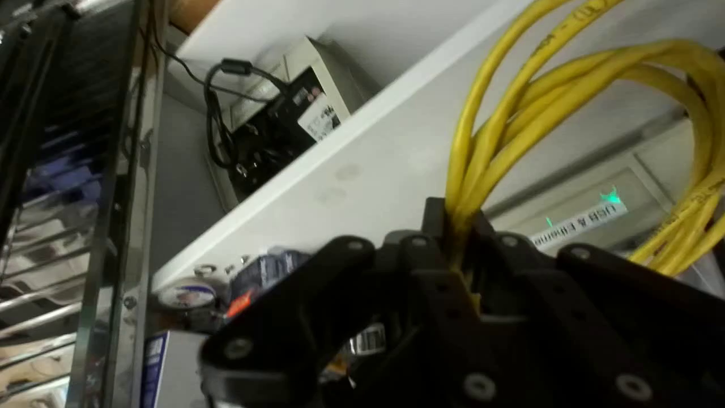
From where this photo was taken, how far away is pixel (166, 79)? (Unit: inches)
Answer:
Estimated at 22.8 inches.
what is distance of pixel (112, 195) to the camera
(Unit: inches)
Answer:
Pixel (112, 195) sits about 15.1 inches away.
Which is the far one, pixel (143, 135) or pixel (217, 52)?
Answer:
Pixel (217, 52) is the more distant one.
